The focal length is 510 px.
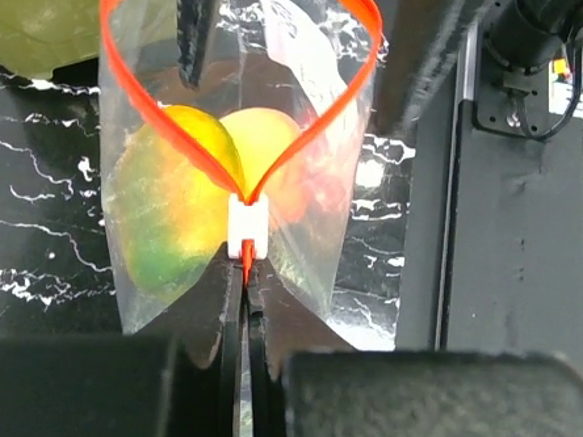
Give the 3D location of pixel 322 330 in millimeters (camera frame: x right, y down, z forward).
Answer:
(5, 19, 90)

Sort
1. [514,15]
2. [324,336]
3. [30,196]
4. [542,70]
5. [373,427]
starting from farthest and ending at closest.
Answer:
[542,70], [514,15], [30,196], [324,336], [373,427]

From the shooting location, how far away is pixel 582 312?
0.448 meters

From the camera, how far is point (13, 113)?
1.456 ft

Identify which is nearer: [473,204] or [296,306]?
[296,306]

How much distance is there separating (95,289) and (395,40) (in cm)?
36.0

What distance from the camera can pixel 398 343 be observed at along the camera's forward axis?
0.428m

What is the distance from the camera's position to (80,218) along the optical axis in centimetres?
42.2

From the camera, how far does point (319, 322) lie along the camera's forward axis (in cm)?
9.3

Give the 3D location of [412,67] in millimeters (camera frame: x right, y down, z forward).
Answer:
(23, -29, 100)

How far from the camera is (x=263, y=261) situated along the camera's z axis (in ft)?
0.423

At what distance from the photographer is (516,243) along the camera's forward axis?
1.514 ft

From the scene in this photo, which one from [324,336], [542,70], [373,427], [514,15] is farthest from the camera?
[542,70]

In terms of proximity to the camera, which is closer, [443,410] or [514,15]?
[443,410]

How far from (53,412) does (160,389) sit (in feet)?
0.037

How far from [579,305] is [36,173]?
1.570ft

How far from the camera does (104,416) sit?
1.27 inches

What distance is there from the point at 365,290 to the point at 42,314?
262 mm

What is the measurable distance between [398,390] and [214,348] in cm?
4.8

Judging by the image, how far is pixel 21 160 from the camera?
1.414 ft

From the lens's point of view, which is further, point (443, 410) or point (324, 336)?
point (324, 336)

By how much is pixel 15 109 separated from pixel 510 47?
0.466 m

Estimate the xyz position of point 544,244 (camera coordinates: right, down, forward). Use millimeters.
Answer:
(220, 22, 464)
